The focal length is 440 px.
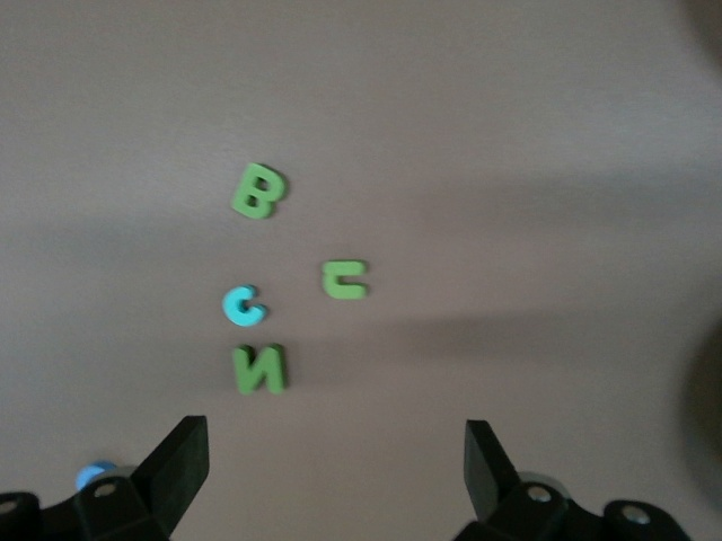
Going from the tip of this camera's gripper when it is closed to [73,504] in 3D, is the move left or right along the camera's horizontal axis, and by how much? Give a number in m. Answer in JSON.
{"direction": "left", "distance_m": 0.061}

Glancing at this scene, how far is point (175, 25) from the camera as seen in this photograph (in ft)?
0.840

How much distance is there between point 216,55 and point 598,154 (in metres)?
0.230

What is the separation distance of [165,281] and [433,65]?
8.46 inches

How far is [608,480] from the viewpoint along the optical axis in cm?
28.5

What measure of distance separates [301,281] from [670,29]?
24.9 cm

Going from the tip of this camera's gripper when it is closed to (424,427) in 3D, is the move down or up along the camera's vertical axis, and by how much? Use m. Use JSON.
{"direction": "down", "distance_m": 0.039}

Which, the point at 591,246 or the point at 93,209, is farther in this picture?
the point at 93,209

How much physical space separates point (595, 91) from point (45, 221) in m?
0.351

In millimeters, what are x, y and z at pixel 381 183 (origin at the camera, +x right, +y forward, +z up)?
(10, 262, 55)

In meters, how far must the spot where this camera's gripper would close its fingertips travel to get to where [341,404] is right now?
0.131

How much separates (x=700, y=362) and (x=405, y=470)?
19.7 cm

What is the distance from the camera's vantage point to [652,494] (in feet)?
0.932

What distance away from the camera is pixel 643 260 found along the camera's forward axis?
256 millimetres

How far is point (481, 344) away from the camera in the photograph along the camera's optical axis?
0.276 metres

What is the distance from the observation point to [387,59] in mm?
249

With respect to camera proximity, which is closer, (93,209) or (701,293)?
(701,293)

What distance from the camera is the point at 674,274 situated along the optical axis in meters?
0.256

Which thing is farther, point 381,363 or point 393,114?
point 381,363

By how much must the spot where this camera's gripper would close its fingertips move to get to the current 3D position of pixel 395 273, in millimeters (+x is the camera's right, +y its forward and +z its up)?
(29, 108, 64)

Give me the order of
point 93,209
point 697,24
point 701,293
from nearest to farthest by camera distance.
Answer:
point 697,24 → point 701,293 → point 93,209

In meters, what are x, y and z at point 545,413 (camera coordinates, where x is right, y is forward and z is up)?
(0.117, 0.281, -0.089)

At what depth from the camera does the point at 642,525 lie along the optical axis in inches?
3.60

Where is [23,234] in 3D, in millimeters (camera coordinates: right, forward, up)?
(-230, 292, 27)

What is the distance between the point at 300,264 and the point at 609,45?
0.704ft

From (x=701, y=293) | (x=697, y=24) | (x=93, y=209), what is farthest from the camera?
(x=93, y=209)

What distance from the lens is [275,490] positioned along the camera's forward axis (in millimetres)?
312
